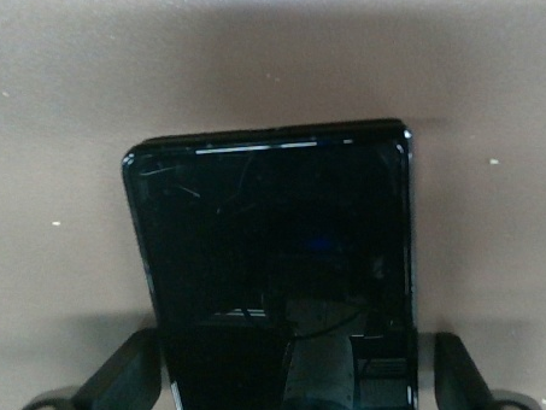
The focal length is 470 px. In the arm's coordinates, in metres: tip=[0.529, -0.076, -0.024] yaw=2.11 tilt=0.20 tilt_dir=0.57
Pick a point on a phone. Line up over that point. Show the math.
Phone: at (276, 283)
Spot straight below the gripper: (302, 345)
Error right in the picture ≈ -0.003 m
Error up in the picture ≈ 0.043 m
Picture right, in the arm's axes = (cos(yaw), sin(yaw)) = (cos(2.11), sin(2.11)) = (-0.513, 0.858)
Picture up, in the arm's axes = (-sin(yaw), cos(yaw)) = (-0.858, -0.513)
Move = error right × picture right + error up × picture up = -0.003 × (-0.513, 0.858) + 0.043 × (-0.858, -0.513) = (-0.035, -0.025) m
Target = tip + move = (0.529, -0.076) + (-0.035, -0.025) = (0.494, -0.101) m
Length of the move = √((-0.035)² + (-0.025)²) = 0.043 m
Lined up to begin with (within 0.02 m)? 0.043 ≥ 0.02, so no
